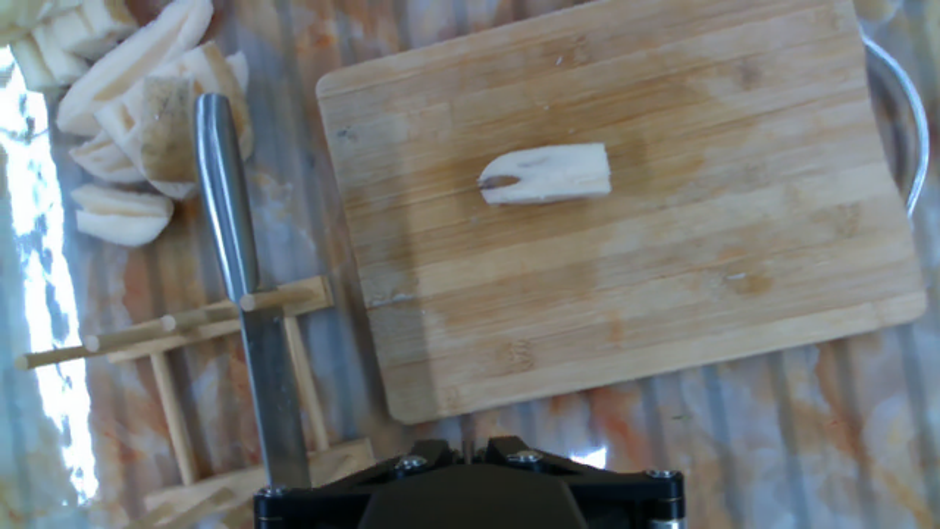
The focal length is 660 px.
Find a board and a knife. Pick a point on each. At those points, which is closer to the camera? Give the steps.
Board: at (739, 256), depth ≈ 40.5 cm
Knife: at (216, 140), depth ≈ 35.7 cm
Compare the depths: 35.7 < 40.5
Answer: knife
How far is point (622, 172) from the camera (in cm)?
41.2
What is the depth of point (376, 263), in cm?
42.8
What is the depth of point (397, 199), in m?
0.427
